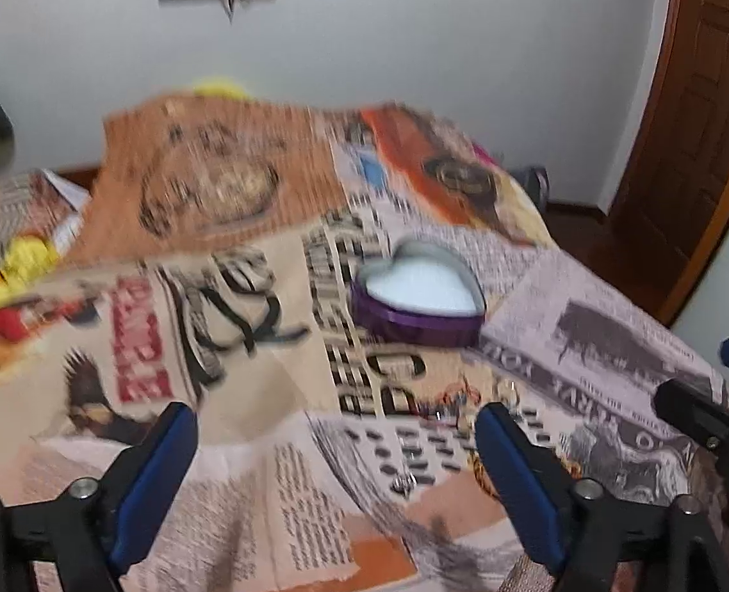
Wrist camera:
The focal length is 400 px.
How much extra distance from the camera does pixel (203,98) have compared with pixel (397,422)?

Approximately 44.2 centimeters

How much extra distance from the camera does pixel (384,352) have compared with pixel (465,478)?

Approximately 8.5 centimeters

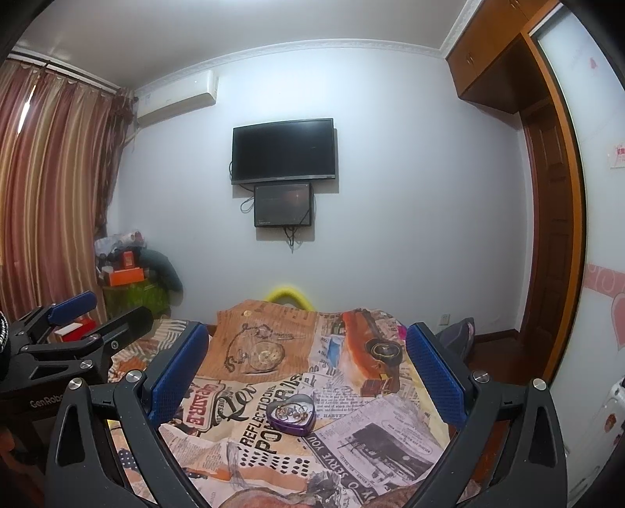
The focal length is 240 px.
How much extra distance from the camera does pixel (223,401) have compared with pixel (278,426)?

Approximately 8.4 centimeters

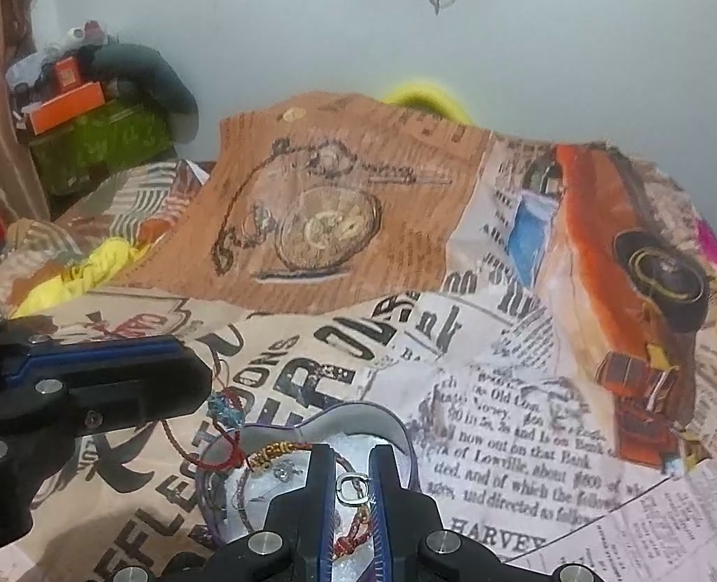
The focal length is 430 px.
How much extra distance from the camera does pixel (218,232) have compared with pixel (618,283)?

Approximately 9.5 centimeters

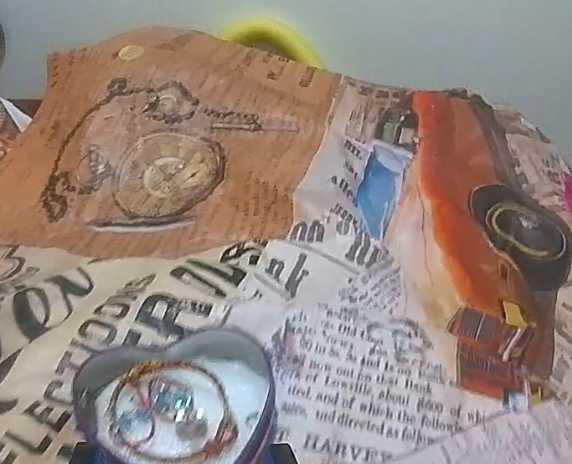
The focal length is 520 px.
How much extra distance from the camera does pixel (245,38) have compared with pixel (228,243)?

Approximately 89.7 centimeters

